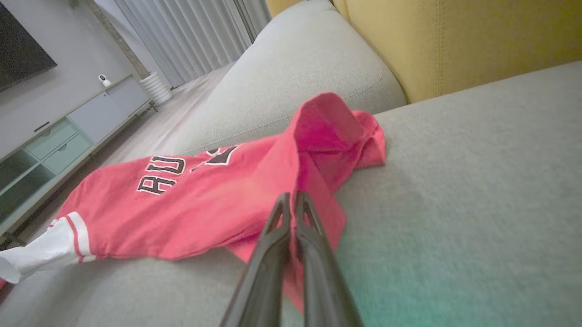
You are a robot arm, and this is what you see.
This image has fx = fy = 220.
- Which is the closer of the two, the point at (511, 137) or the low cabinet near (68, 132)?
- the point at (511, 137)
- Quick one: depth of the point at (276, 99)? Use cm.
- 48.2 centimeters
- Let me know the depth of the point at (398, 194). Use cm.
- 16.2 centimeters
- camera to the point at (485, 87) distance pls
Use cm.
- 24.2 centimeters
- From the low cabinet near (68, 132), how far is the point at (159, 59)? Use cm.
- 218.1 centimeters
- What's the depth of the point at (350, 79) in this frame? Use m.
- 0.438 meters
